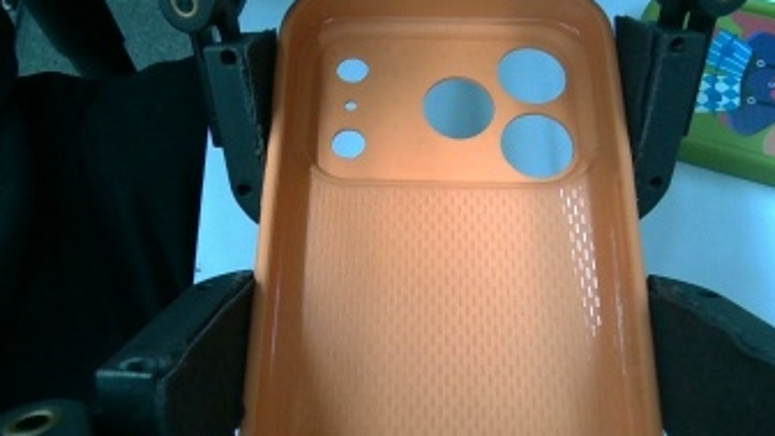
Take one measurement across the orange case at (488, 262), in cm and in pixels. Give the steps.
Real span ≈ 6.6 cm
Opposite edges: (257, 262), (640, 262)
Apparent span = 640 − 257 = 383 px
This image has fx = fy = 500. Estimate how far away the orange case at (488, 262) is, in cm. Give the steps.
Distance = focal length × real span ÷ apparent span = 500 × 6.6 ÷ 383 = 8.6 cm
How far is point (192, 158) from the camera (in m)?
0.284
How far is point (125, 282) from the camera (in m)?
0.266
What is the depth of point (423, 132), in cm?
10.3
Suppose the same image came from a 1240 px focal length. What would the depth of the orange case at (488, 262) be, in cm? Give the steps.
Distance = focal length × real span ÷ apparent span = 1240 × 6.6 ÷ 383 = 21.4 cm
